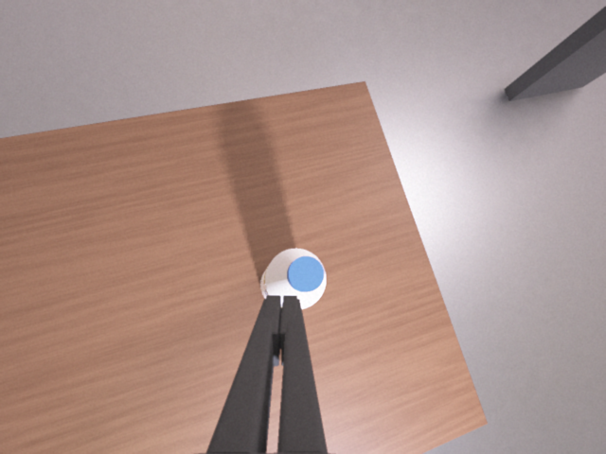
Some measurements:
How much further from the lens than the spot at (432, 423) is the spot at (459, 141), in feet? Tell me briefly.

By about 3.4ft.

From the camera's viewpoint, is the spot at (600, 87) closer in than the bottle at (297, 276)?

nope

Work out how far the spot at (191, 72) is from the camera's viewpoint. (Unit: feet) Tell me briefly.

Around 4.3ft.

